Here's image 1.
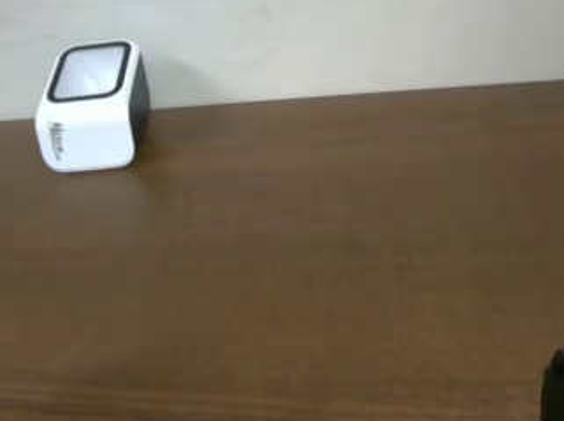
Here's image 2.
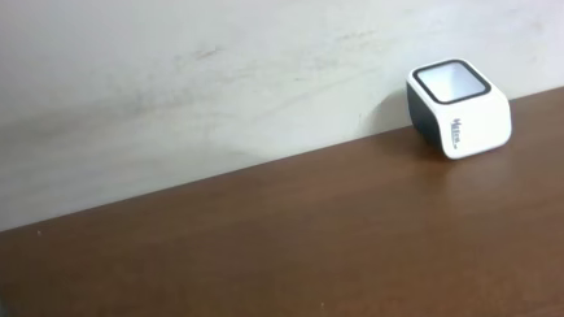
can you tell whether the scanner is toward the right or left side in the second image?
right
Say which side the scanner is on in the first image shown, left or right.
left
